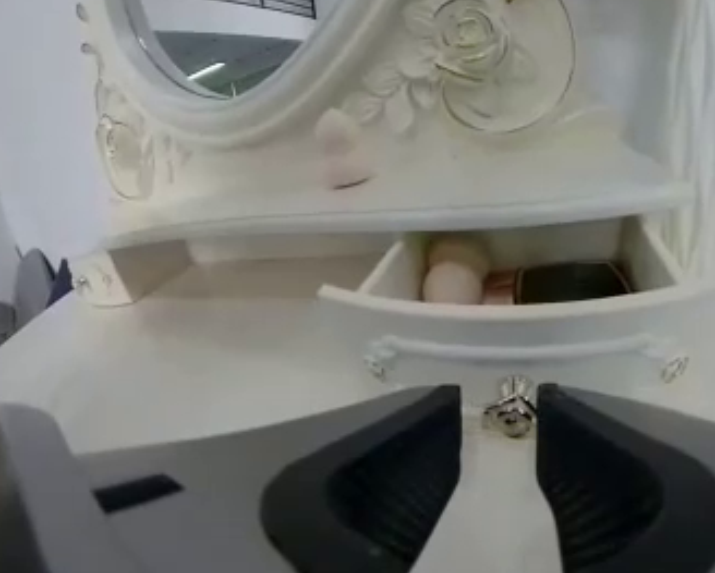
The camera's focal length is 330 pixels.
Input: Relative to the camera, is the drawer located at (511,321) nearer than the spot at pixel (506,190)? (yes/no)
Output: yes
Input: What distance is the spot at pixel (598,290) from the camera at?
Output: around 14.8 centimeters
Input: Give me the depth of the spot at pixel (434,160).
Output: around 27.0 centimeters
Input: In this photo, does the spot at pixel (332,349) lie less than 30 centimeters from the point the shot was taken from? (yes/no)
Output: yes
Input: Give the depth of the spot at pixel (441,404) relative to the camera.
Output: around 9.8 centimeters
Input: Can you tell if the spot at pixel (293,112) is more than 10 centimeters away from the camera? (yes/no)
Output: yes
